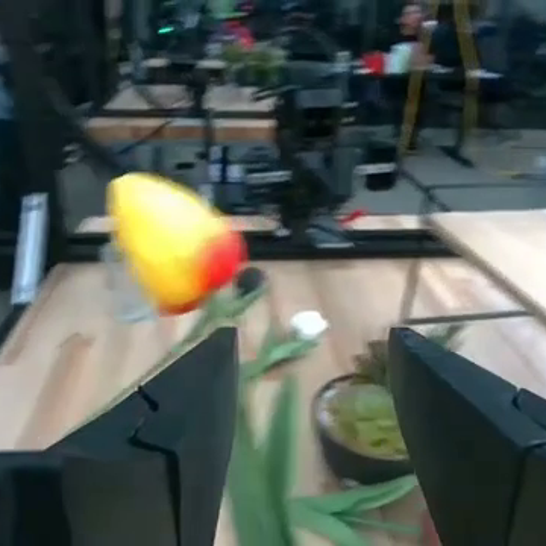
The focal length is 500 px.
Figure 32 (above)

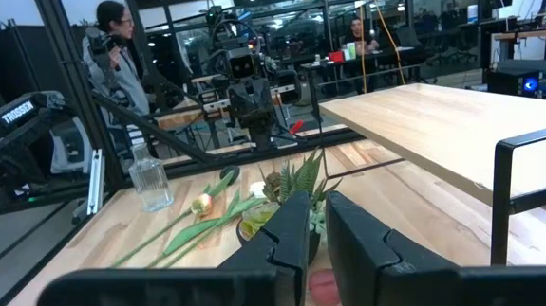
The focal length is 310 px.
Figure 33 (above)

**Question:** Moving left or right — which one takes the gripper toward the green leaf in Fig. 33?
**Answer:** left

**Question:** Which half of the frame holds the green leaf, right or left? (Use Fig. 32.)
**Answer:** right

